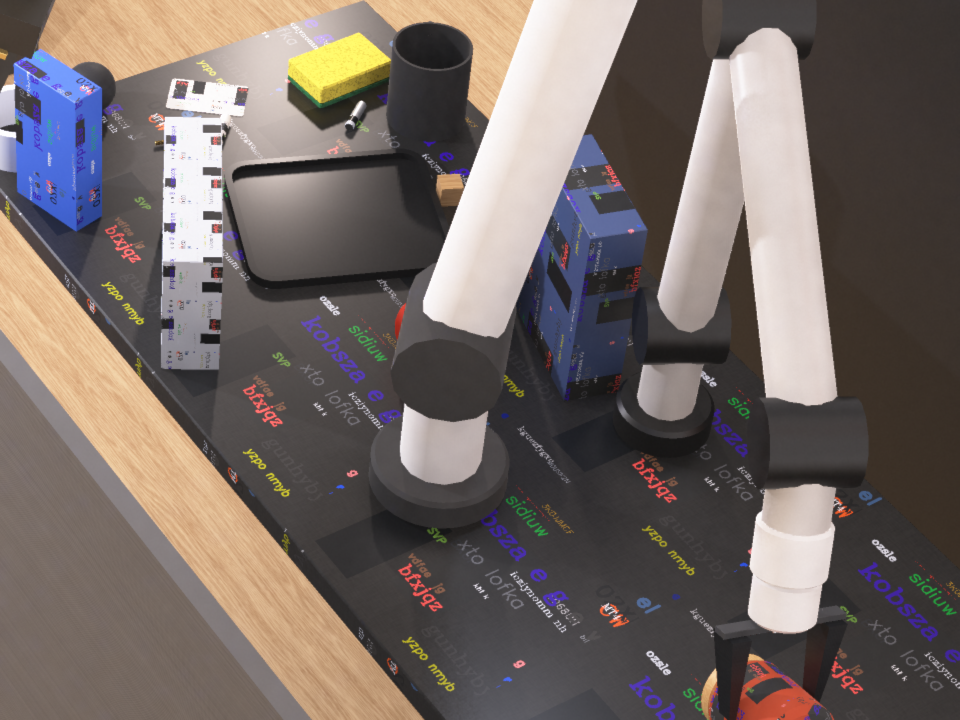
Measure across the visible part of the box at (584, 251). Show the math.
True size: about 24.6 cm
Opposite edges: (559, 391), (602, 152)
Apparent size = sqrt((602 - 559)^2 + (391 - 152)^2) = 243 px
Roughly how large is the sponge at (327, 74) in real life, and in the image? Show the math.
True size: about 10.6 cm
Opposite edges: (297, 86), (382, 53)
Apparent size = sqrt((382 - 297)^2 + (86 - 53)^2) = 91 px
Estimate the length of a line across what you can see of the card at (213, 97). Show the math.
True size: about 8.5 cm
Opposite edges: (169, 93), (245, 101)
Apparent size = sqrt((245 - 169)^2 + (101 - 93)^2) = 76 px
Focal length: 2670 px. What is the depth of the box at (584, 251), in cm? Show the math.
Depth = focal length * true size / apparent size = 2670 * 24.6 / 243 = 270.3 cm
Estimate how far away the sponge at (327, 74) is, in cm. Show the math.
Depth = focal length * true size / apparent size = 2670 * 10.6 / 91 = 311.0 cm
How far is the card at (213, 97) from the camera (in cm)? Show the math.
Depth = focal length * true size / apparent size = 2670 * 8.5 / 76 = 298.6 cm
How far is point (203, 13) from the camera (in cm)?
465.2
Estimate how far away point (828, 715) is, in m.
2.233
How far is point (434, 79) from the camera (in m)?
2.908
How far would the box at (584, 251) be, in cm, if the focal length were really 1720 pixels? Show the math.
Depth = focal length * true size / apparent size = 1720 * 24.6 / 243 = 174.1 cm
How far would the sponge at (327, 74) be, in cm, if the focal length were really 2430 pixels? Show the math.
Depth = focal length * true size / apparent size = 2430 * 10.6 / 91 = 283.1 cm
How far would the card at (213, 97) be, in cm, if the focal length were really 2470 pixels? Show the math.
Depth = focal length * true size / apparent size = 2470 * 8.5 / 76 = 276.2 cm
